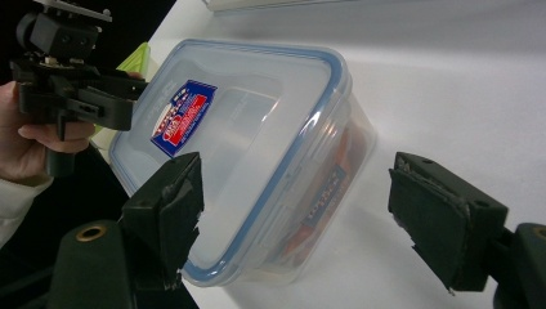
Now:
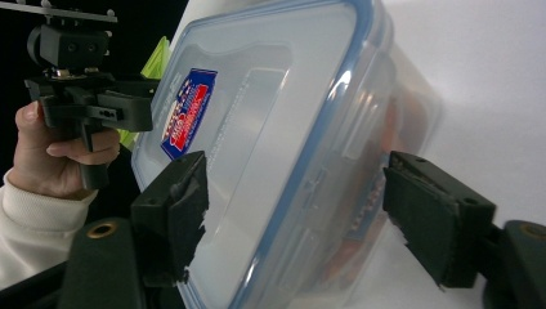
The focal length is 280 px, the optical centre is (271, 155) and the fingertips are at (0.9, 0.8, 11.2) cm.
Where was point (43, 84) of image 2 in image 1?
[25, 69]
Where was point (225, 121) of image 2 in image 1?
[222, 128]
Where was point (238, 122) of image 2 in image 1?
[234, 130]
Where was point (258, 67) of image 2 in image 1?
[254, 91]
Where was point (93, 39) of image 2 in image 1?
[86, 34]
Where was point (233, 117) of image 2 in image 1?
[230, 125]
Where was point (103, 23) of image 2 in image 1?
[97, 20]
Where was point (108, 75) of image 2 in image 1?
[94, 68]
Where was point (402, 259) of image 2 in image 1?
[342, 247]
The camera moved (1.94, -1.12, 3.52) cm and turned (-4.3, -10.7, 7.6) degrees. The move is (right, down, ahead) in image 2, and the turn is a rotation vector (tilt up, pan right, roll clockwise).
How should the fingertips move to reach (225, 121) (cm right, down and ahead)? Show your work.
Match in image 1: (222, 128)
Lens distortion: small
Without the rotation = (222, 128) rotated by (4.3, 10.7, -7.6) degrees = (270, 110)
Parallax in x = 270 - 225 = 45 px
Pixels from centre = 270 - 271 = -1 px
Depth = (focal length × move right - pixels from centre × move ahead) / parallax = (280 × 1.94 - (-1) × 3.52) / 45 = (543.2 - (-3.52)) / 45 = 546.72 / 45 = 12.1 cm
Right of the camera = (x - centre x) × depth / focal length = (225 - 271) × 12.1 / 280 = -2.0 cm
Down from the camera = (y - centre y) × depth / focal length = (121 - 155) × 12.1 / 280 = -1.5 cm
From the fingertips = (right, down, depth) - fingertips = (-2.0, -1.5, 12.1) - (0.9, 0.8, 11.2) = (-2.9, -2.3, 0.9) cm
Is that point where the fingertips would close? no
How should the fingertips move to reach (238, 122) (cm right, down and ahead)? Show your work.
Match in image 1: (234, 130)
Lens distortion: small
Without the rotation = (234, 130) rotated by (4.3, 10.7, -7.6) degrees = (282, 111)
Parallax in x = 282 - 238 = 44 px
Pixels from centre = 282 - 271 = 11 px
Depth = (focal length × move right - pixels from centre × move ahead) / parallax = (280 × 1.94 - 11 × 3.52) / 44 = (543.2 - 38.72) / 44 = 504.48 / 44 = 11.5 cm
Right of the camera = (x - centre x) × depth / focal length = (238 - 271) × 11.5 / 280 = -1.4 cm
Down from the camera = (y - centre y) × depth / focal length = (122 - 155) × 11.5 / 280 = -1.4 cm
From the fingertips = (right, down, depth) - fingertips = (-1.4, -1.4, 11.5) - (0.9, 0.8, 11.2) = (-2.3, -2.2, 0.3) cm
Is that point where the fingertips would close? no
